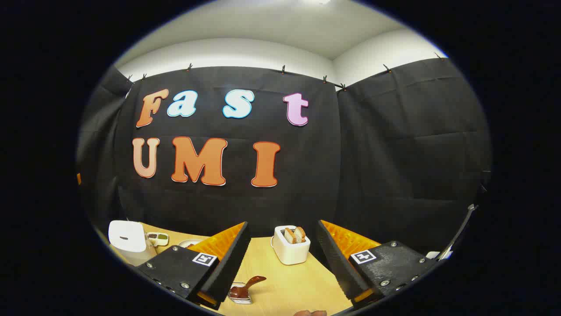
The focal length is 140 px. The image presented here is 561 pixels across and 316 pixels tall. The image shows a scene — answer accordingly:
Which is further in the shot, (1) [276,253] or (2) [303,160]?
(2) [303,160]

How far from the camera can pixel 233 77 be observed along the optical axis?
77.7 centimetres

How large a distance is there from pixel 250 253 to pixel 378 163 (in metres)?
0.92

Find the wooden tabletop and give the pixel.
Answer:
(285,281)

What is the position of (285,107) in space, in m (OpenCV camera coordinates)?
(0.014, -0.401, 0.880)

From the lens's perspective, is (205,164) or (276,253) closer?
(276,253)

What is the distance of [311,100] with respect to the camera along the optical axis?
0.95 m

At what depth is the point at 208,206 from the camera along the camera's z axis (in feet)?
2.41

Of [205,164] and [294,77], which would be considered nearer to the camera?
[205,164]

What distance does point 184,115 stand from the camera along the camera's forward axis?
27.35 inches

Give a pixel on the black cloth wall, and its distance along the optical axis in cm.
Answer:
(394,166), 61.5 cm

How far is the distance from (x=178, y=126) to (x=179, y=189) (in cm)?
44.6

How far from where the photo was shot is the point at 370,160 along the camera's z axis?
0.78 m

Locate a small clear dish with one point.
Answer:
[243, 301]

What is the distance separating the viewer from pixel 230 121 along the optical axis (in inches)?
30.69

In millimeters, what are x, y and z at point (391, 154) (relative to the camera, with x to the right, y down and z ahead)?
(626, -41, 644)

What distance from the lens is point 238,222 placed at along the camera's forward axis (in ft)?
2.56

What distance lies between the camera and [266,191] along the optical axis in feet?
2.75

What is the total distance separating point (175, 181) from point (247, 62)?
1260 mm

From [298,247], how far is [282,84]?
1.09 m
